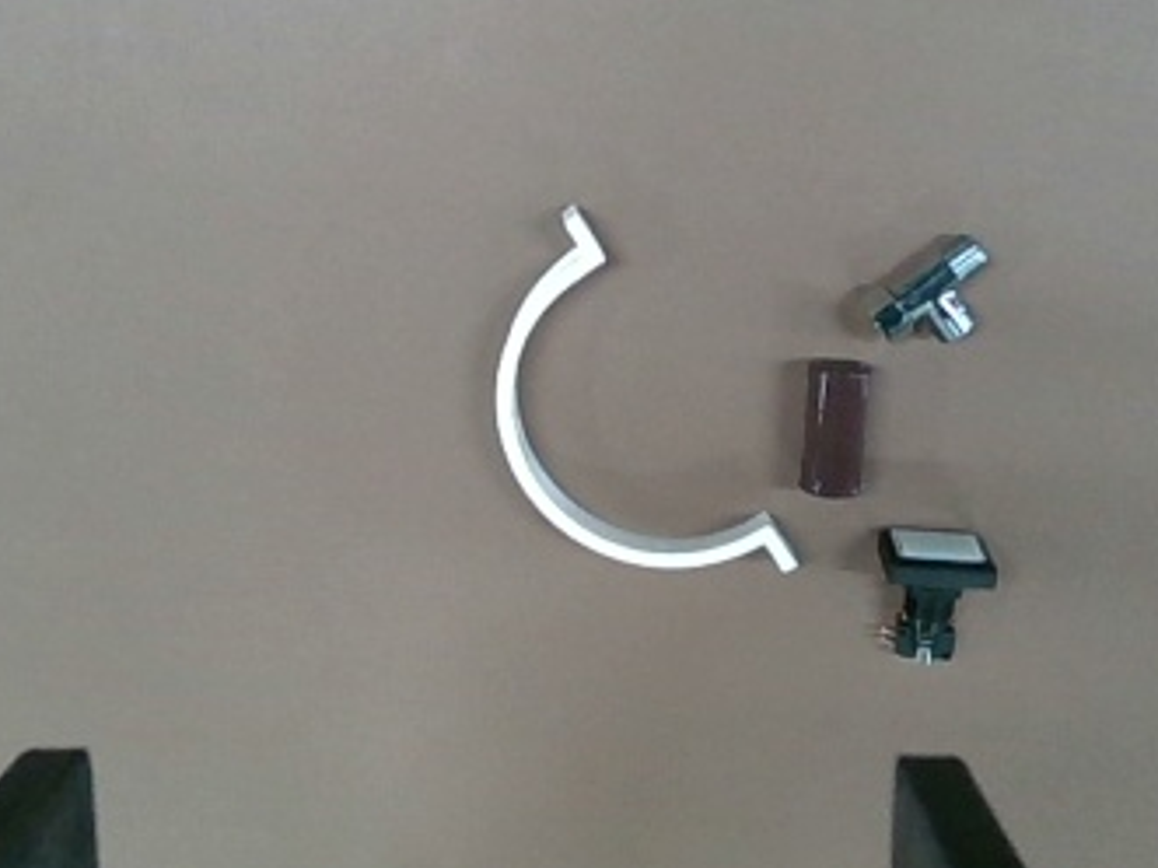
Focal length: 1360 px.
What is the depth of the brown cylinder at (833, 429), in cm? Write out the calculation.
Physical size ≈ 6.2 cm
Opposite edges: (829, 496), (839, 363)
Apparent size = sqrt((839 - 829)^2 + (496 - 363)^2) = 133 px
Depth = focal length * physical size / apparent size = 1360 * 6.2 / 133 = 63.4 cm
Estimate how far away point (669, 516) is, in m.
0.662
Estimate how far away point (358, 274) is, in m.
0.645
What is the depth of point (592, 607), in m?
0.672
